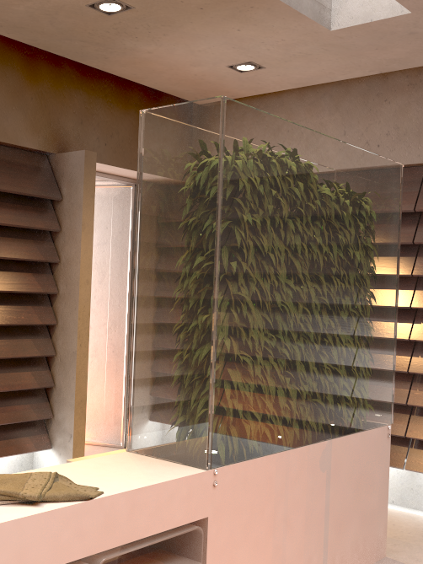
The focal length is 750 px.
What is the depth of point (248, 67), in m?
4.316
